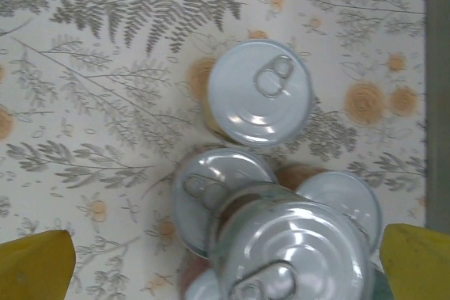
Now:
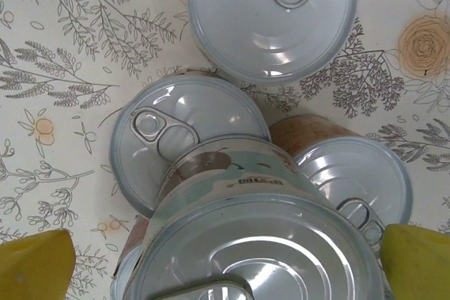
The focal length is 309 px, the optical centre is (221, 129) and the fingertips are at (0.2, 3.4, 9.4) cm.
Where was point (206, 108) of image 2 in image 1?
[230, 169]
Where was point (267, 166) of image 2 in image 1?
[284, 194]
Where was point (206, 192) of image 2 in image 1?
[256, 210]
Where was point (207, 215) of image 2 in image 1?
[260, 223]
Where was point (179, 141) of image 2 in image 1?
[216, 194]
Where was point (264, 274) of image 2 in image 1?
[298, 254]
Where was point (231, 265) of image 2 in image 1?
[279, 252]
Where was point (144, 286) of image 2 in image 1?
[230, 276]
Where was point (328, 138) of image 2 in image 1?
[314, 175]
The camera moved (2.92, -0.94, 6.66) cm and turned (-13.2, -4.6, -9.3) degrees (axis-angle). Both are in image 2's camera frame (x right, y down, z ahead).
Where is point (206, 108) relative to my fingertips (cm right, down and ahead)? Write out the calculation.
Match in image 1: (230, 169)
Lens distortion: small
With the camera's turn undone = (230, 169) rotated by (13.2, 4.6, 9.3) degrees = (254, 101)
Disparity in x = 254 − 206 = 48 px
Pixels from centre = 254 − 221 = 33 px
Depth = (focal length × move right − pixels from centre × move ahead) / disparity = (309 × 2.92 − 33 × 6.66) / 48 = (902.28 − 219.78) / 48 = 682.5 / 48 = 14.2 cm
Right of the camera = (x − centre x) × depth / focal length = (206 − 221) × 14.2 / 309 = -0.7 cm
Down from the camera = (y − centre y) × depth / focal length = (108 − 129) × 14.2 / 309 = -1.0 cm
Offset = (right, down, depth) − fingertips = (-0.7, -1.0, 14.2) − (0.2, 3.4, 9.4) = (-0.9, -4.4, 4.8) cm
Between the fingers? no
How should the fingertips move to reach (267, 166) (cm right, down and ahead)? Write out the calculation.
Match in image 1: (284, 194)
Lens distortion: small
With the camera's turn undone = (284, 194) rotated by (13.2, 4.6, 9.3) degrees = (303, 134)
Disparity in x = 303 − 267 = 36 px
Pixels from centre = 303 − 221 = 82 px
Depth = (focal length × move right − pixels from centre × move ahead) / disparity = (309 × 2.92 − 82 × 6.66) / 36 = (902.28 − 546.12) / 36 = 356.16 / 36 = 9.9 cm
Right of the camera = (x − centre x) × depth / focal length = (267 − 221) × 9.9 / 309 = 1.5 cm
Down from the camera = (y − centre y) × depth / focal length = (166 − 129) × 9.9 / 309 = 1.2 cm
Offset = (right, down, depth) − fingertips = (1.5, 1.2, 9.9) − (0.2, 3.4, 9.4) = (1.3, -2.2, 0.5) cm
Between the fingers? maybe
